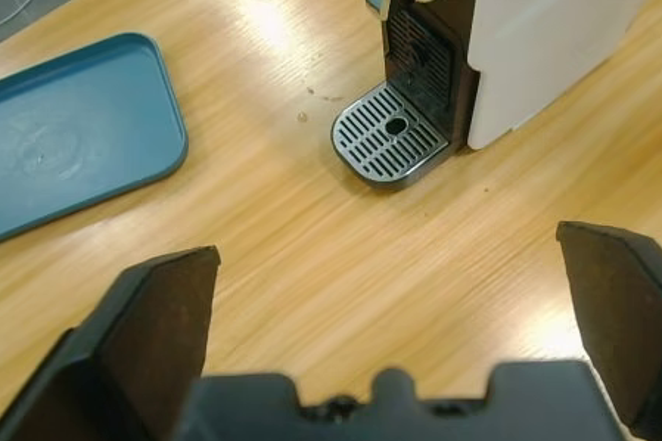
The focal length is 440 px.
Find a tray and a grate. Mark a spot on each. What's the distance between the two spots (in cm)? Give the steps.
Tray: pixel (80, 129), depth ≈ 40.4 cm
Grate: pixel (382, 136), depth ≈ 36.3 cm
Difference in the image plane ≈ 28.2 cm
Depth difference = 40.4 - 36.3 = 4.1 cm
Total distance = √(difference in the image plane² + depth difference²) = √(28.2² + 4.1²) = 28.5 cm
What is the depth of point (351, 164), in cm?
35.6
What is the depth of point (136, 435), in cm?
8.4
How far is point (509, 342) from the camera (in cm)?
33.1
